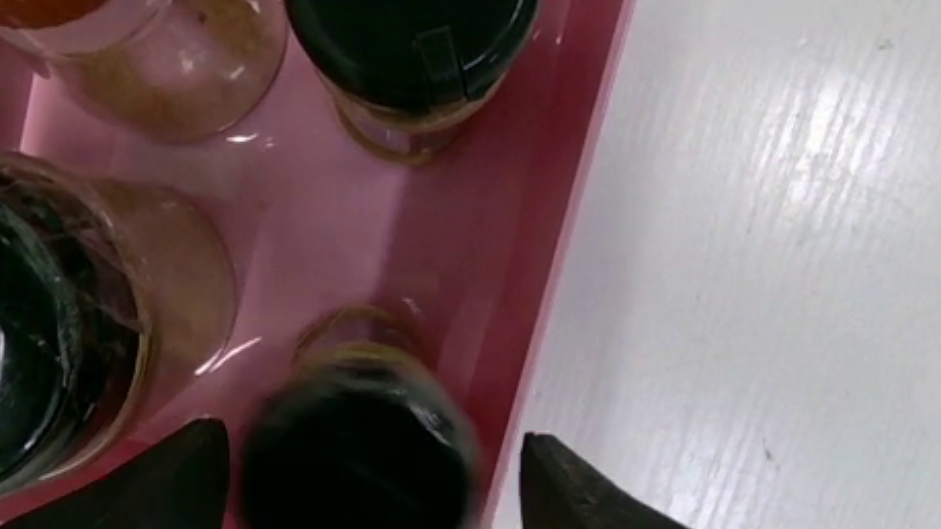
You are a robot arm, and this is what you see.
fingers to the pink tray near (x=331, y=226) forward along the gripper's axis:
3.7 in
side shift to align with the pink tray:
left by 0.6 in
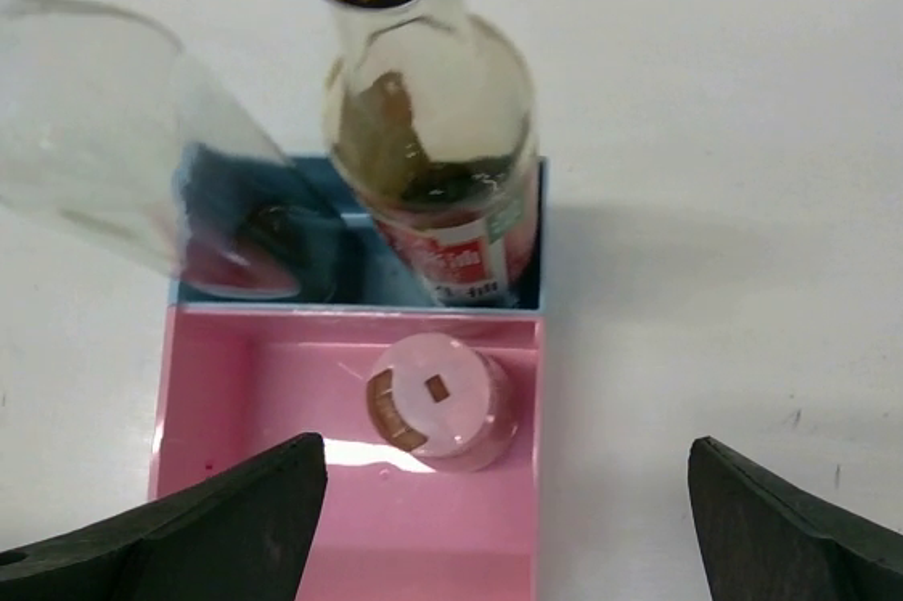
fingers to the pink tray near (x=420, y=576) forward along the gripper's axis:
1.9 in
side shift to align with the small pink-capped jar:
left by 1.1 in
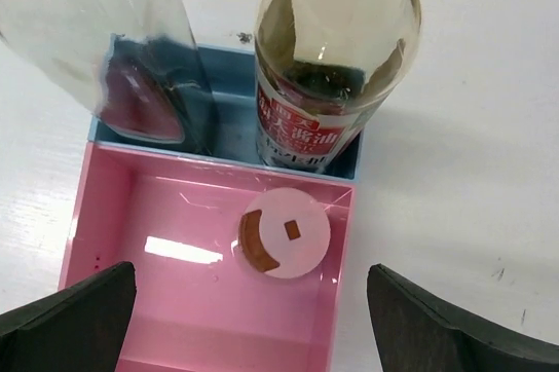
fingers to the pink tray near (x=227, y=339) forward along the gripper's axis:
1.8 in
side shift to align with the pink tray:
left by 0.9 in
